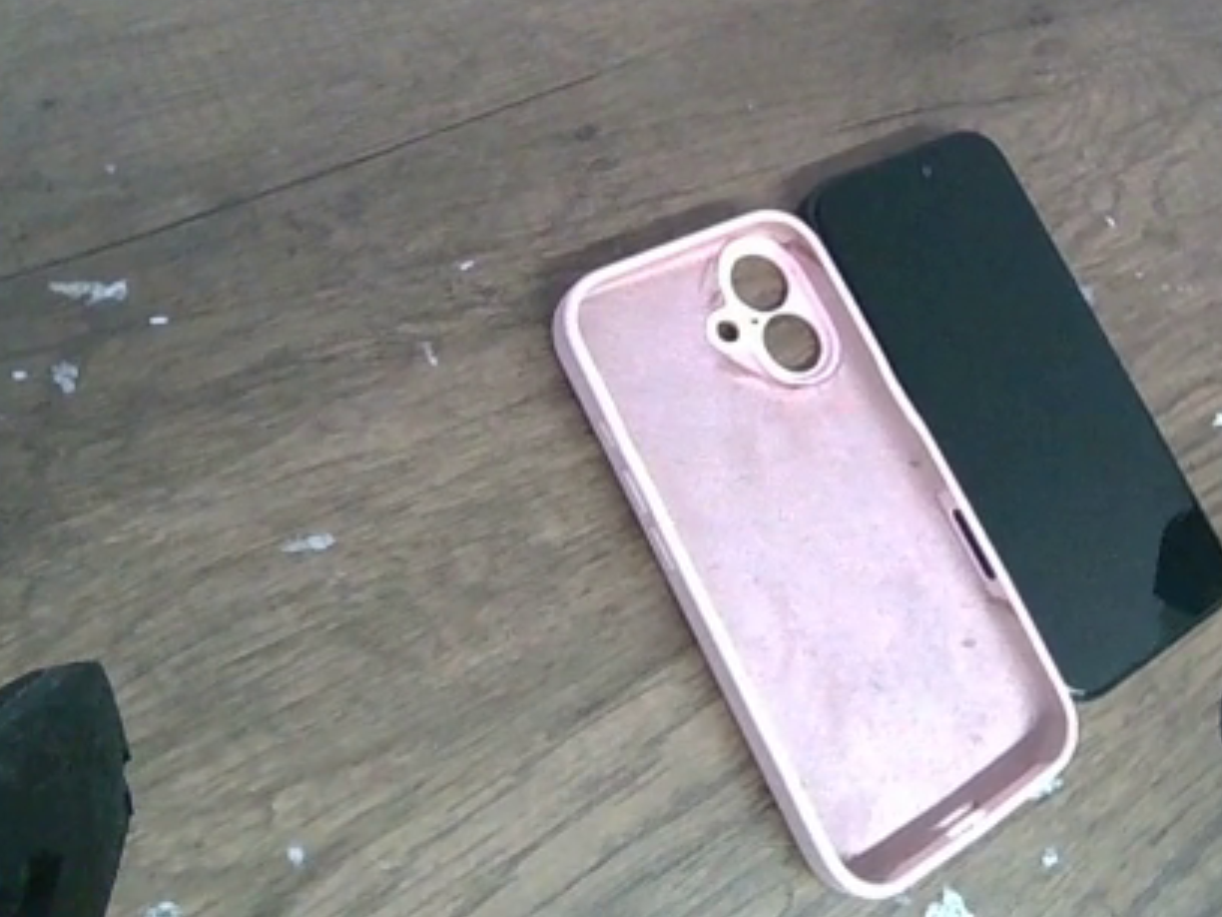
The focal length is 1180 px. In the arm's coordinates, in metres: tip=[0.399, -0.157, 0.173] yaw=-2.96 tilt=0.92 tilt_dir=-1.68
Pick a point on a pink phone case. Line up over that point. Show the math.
Pink phone case: pixel (867, 636)
Going straight down, the gripper lands at: (396, 797)
Offset right in the picture ~ 0.106 m
Offset up in the picture ~ 0.034 m
Picture right, in the arm's axes = (cos(yaw), sin(yaw)) = (cos(-2.96), sin(-2.96)) = (-0.984, -0.181)
Picture up, in the arm's axes = (-sin(yaw), cos(yaw)) = (0.181, -0.984)
Move = offset right * picture right + offset up * picture up = 0.106 * (-0.984, -0.181) + 0.034 * (0.181, -0.984) = (-0.098, -0.053) m
Target = tip + move = (0.399, -0.157) + (-0.098, -0.053) = (0.301, -0.210) m
Length of the move = sqrt((-0.098)**2 + (-0.053)**2) = 0.111 m
Lined up to begin with (within 0.02 m)? 0.111 >= 0.02, so no
